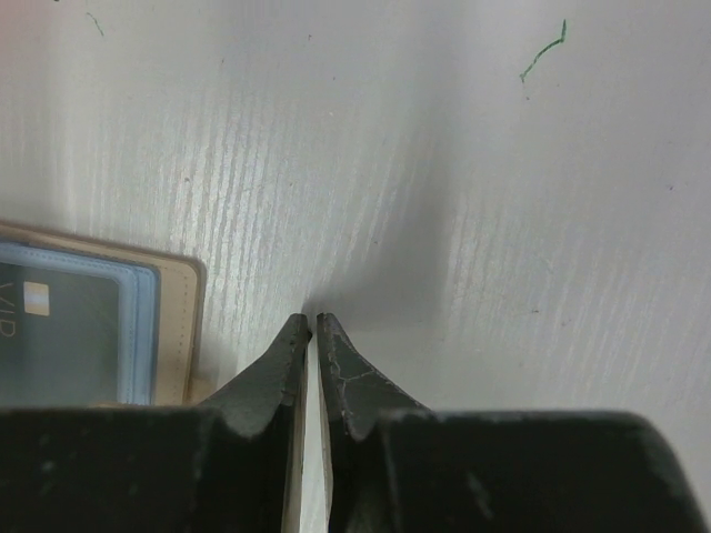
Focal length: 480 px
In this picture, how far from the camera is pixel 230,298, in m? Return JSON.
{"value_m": 0.152}
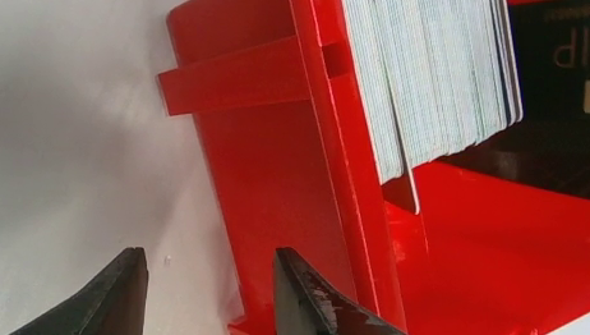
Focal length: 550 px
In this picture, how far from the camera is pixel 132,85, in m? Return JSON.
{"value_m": 0.174}
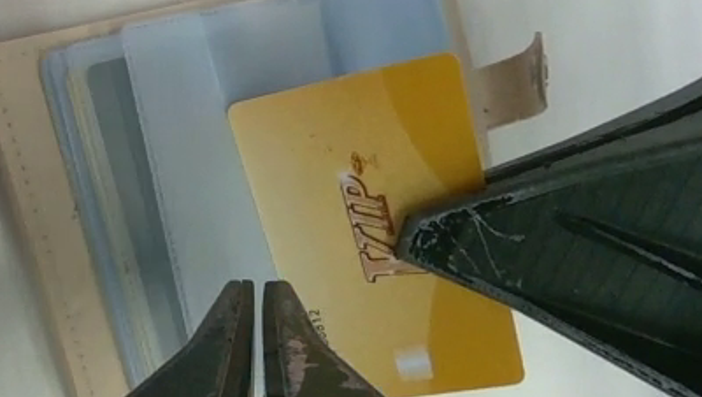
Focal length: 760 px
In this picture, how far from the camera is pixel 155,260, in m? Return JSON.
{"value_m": 0.166}
